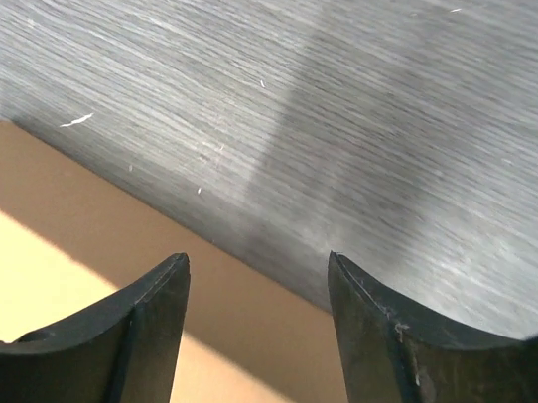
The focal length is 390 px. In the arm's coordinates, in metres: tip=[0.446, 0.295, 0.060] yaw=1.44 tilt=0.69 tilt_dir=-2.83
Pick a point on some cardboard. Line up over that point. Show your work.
Cardboard: at (46, 237)
Going straight down, the gripper lands at: (288, 226)
Error right in the picture ≈ -0.086 m
Error up in the picture ≈ 0.005 m (measured parallel to the ground, though from here the point appears below the landing spot)
Picture right, in the arm's axes = (cos(yaw), sin(yaw)) = (cos(1.44), sin(1.44)) = (0.130, 0.991)
Picture up, in the arm's axes = (-sin(yaw), cos(yaw)) = (-0.991, 0.130)
Move = error right * picture right + error up * picture up = -0.086 * (0.130, 0.991) + 0.005 * (-0.991, 0.130) = (-0.016, -0.085) m
Target = tip + move = (0.446, 0.295) + (-0.016, -0.085) = (0.430, 0.210) m
Length of the move = sqrt((-0.016)^2 + (-0.085)^2) = 0.086 m
Lined up before moving (within 0.02 m)? 0.086 >= 0.02, so no
